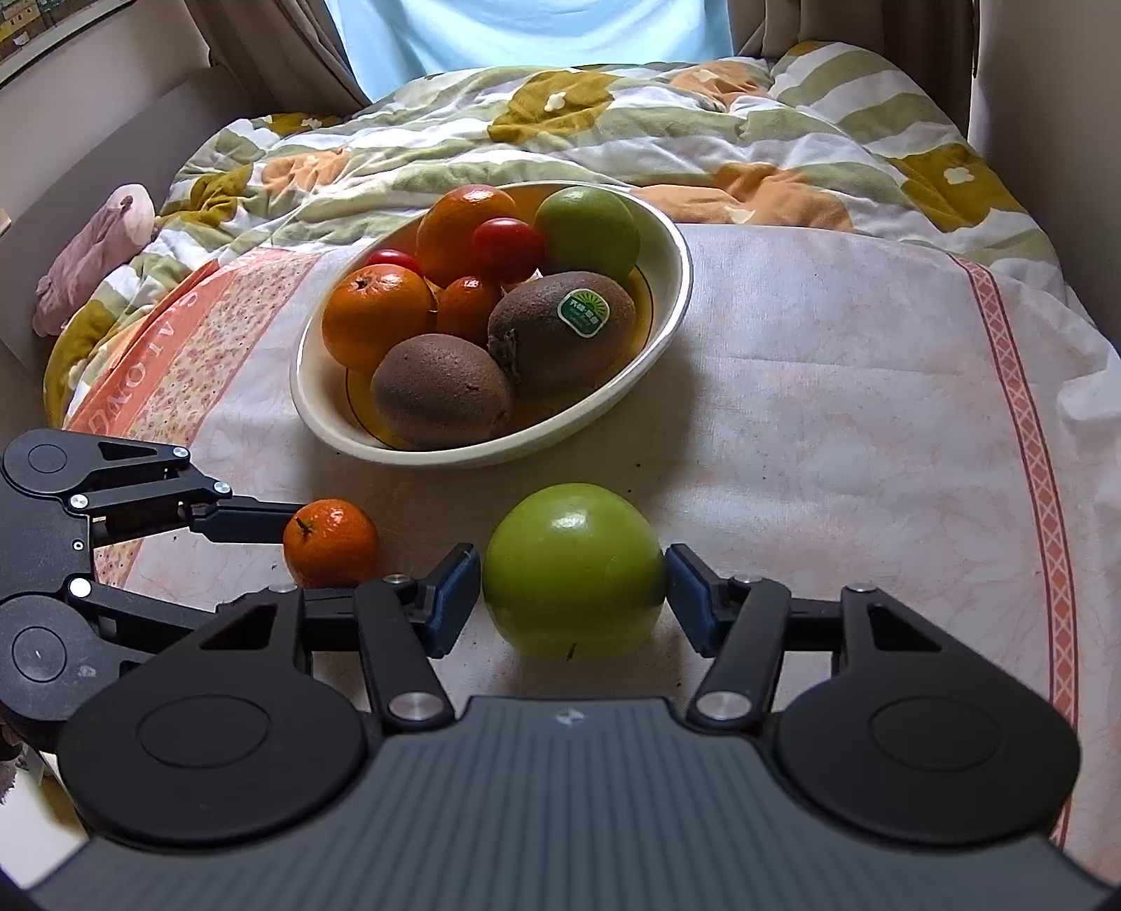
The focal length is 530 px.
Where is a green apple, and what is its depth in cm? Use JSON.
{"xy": [574, 570], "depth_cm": 12.0}
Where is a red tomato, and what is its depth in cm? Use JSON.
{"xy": [508, 248], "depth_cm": 22.3}
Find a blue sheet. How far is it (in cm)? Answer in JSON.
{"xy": [394, 42], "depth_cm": 121.4}
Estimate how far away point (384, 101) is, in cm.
119.8
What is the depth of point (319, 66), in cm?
115.1
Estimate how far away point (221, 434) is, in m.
0.267
